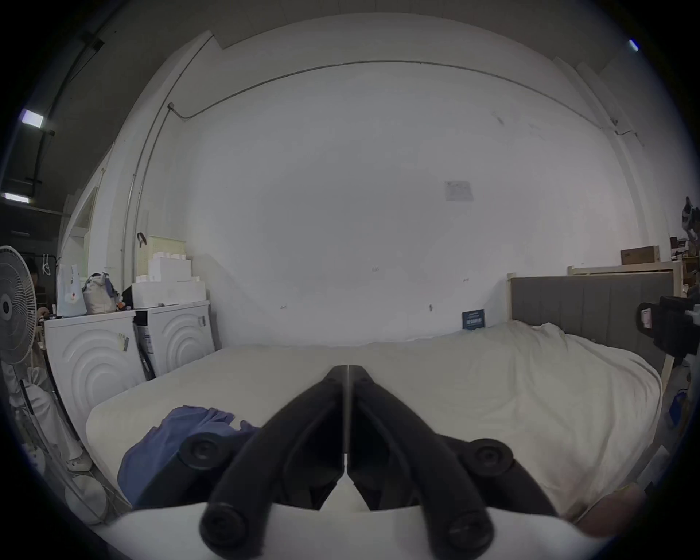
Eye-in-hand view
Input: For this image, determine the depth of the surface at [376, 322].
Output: 1304 millimetres
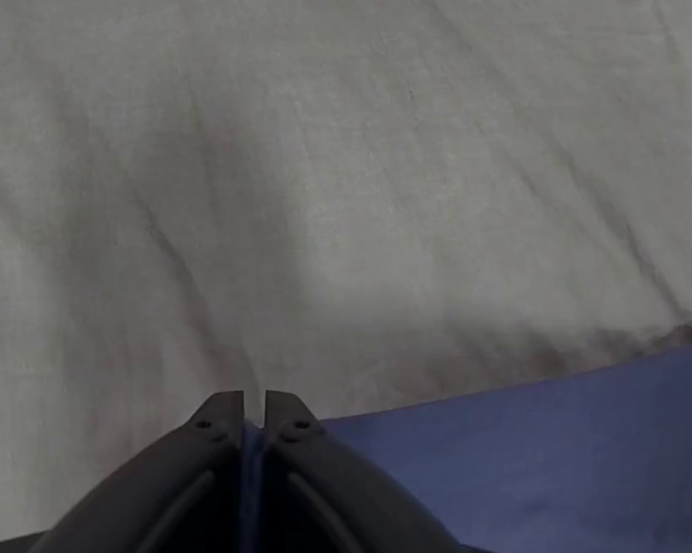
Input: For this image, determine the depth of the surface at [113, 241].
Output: 198 millimetres
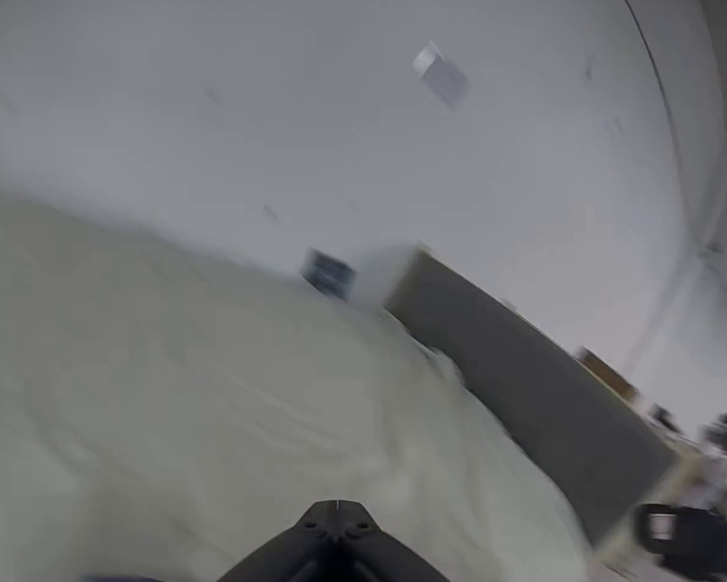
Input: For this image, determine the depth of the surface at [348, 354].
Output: 840 millimetres
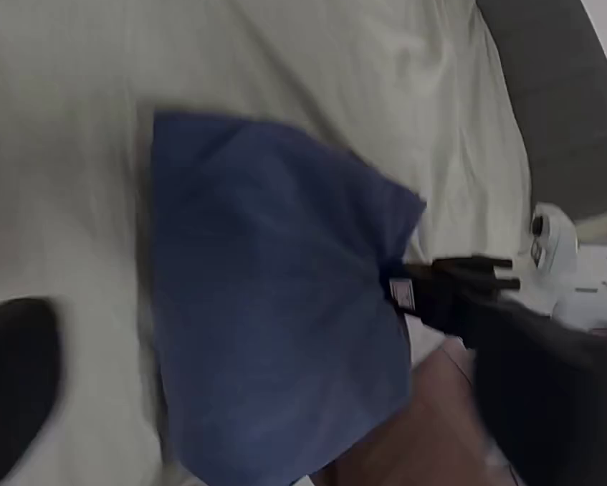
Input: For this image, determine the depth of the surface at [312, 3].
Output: 298 millimetres
